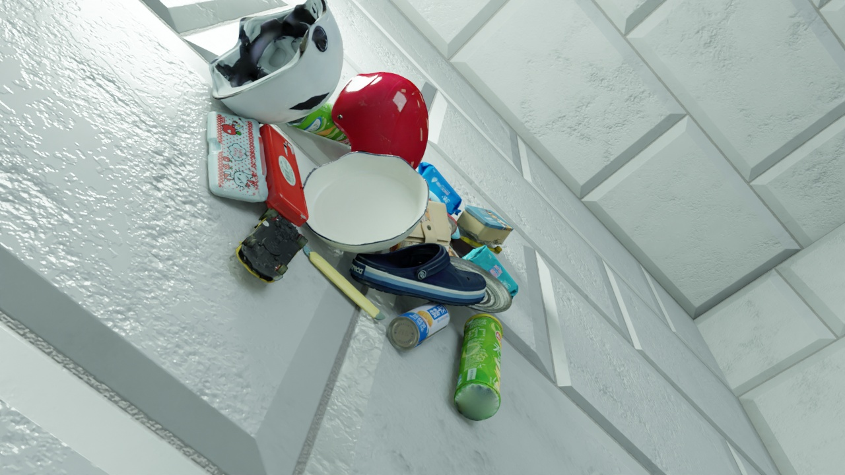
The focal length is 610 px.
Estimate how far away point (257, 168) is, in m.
0.89
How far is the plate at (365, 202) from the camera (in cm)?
97.2
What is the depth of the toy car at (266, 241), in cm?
80.2
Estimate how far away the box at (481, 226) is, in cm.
150.8
